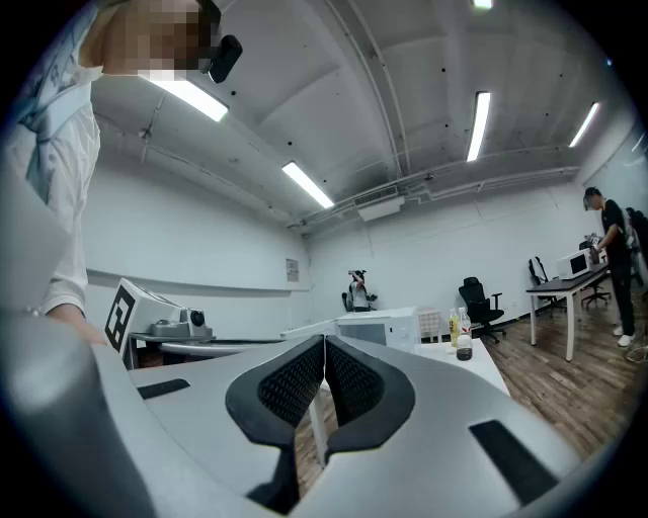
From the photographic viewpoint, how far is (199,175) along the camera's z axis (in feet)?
5.937

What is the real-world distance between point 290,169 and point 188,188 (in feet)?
5.490

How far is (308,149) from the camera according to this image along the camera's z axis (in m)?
2.116

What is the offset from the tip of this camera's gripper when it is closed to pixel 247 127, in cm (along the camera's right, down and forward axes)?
(-96.5, -173.6, 133.2)

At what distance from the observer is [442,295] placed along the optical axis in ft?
8.491

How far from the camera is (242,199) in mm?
2591

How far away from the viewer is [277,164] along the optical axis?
2.085 metres

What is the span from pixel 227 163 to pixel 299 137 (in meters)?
1.200

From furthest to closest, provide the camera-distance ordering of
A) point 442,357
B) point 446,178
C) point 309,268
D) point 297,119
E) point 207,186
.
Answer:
point 309,268, point 446,178, point 207,186, point 297,119, point 442,357

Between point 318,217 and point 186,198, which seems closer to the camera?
point 186,198

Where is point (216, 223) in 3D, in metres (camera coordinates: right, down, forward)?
(-1.797, -0.643, 2.188)

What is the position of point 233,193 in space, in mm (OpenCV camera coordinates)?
(-1646, -1227, 2388)

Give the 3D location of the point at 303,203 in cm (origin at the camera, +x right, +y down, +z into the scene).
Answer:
(-49.0, -130.6, 330.4)

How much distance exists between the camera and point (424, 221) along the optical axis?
9.760 feet

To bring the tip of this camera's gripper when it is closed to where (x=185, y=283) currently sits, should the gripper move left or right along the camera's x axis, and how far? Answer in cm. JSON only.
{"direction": "left", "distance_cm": 188.9}

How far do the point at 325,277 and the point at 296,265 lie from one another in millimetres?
809

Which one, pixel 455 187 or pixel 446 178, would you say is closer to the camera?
pixel 455 187

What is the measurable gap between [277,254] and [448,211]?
3.880m

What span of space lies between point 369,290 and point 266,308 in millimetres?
2198

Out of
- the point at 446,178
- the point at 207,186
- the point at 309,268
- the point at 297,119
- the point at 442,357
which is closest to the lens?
the point at 442,357

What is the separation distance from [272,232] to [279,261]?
26.56 inches

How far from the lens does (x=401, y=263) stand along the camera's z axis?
310.2 cm

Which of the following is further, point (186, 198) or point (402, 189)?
point (402, 189)

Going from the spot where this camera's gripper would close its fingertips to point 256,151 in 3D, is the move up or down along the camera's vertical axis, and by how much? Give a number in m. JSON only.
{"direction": "up", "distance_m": 1.721}

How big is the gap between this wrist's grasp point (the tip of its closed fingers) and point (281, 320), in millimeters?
3301

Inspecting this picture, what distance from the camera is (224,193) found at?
7.614 ft

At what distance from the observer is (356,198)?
113.07 inches
